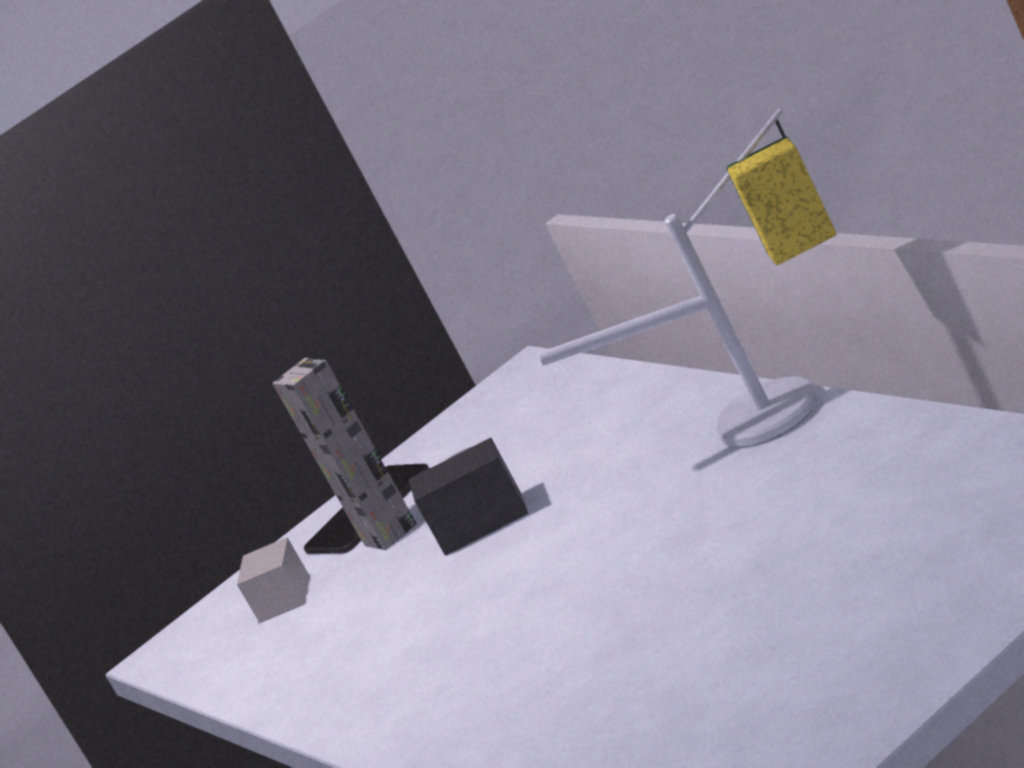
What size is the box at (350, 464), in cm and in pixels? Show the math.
Actual size ~ 21.1 cm
Edges: (295, 365), (394, 541)
Size in the image = sqrt((394 - 295)**2 + (541 - 365)**2) = 202 px
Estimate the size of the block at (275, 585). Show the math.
Actual size ~ 7.2 cm
Edges: (260, 549), (286, 611)
Size in the image = sqrt((286 - 260)**2 + (611 - 549)**2) = 67 px
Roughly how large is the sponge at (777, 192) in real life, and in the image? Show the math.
Actual size ~ 10.6 cm
Edges: (757, 150), (805, 250)
Size in the image = sqrt((805 - 757)**2 + (250 - 150)**2) = 111 px
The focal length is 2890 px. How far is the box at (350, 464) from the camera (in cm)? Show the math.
Depth = focal length * actual size / size in the image = 2890 * 21.1 / 202 = 301.9 cm
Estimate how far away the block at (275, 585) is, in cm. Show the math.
Depth = focal length * actual size / size in the image = 2890 * 7.2 / 67 = 310.6 cm
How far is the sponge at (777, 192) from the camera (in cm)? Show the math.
Depth = focal length * actual size / size in the image = 2890 * 10.6 / 111 = 276.0 cm
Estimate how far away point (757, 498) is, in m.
2.676
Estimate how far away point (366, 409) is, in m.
3.379
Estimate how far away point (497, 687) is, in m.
2.590
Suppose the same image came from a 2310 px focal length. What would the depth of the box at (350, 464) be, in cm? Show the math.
Depth = focal length * actual size / size in the image = 2310 * 21.1 / 202 = 241.3 cm
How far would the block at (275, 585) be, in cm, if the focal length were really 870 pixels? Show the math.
Depth = focal length * actual size / size in the image = 870 * 7.2 / 67 = 93.5 cm
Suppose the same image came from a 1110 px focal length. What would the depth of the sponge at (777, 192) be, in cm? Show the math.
Depth = focal length * actual size / size in the image = 1110 * 10.6 / 111 = 106.0 cm
